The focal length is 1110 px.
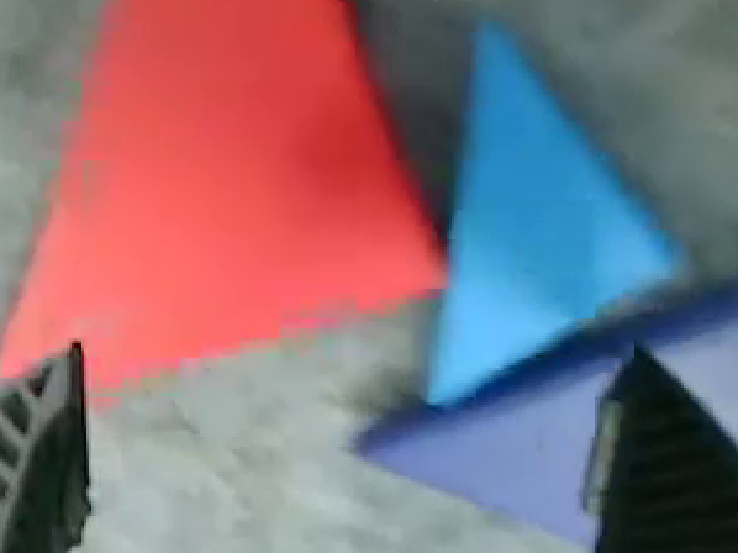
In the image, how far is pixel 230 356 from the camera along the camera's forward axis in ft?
0.537

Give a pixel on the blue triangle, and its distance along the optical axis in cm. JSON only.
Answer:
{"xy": [534, 228], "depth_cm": 14.2}

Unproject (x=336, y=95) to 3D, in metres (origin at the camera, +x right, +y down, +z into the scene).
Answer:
(-0.004, -0.023, 0.139)

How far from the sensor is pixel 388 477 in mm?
167

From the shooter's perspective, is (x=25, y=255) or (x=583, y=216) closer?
(x=583, y=216)

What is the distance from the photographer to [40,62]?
5.91 inches

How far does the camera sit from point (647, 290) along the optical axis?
0.503ft

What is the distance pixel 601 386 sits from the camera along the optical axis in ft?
0.493

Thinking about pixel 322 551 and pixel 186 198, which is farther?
pixel 322 551

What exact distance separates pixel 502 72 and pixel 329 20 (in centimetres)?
2.2

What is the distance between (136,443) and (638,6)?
0.094m

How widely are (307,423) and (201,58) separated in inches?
2.25

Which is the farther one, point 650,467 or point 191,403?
point 191,403

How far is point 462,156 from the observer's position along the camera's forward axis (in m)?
0.149

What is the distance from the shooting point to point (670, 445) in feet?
0.363

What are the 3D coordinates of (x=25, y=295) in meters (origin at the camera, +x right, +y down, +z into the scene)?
(-0.049, 0.003, 0.156)

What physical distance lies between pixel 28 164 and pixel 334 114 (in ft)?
0.156

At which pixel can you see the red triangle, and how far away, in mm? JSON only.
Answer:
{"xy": [225, 141], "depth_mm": 143}

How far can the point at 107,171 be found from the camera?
0.147 meters
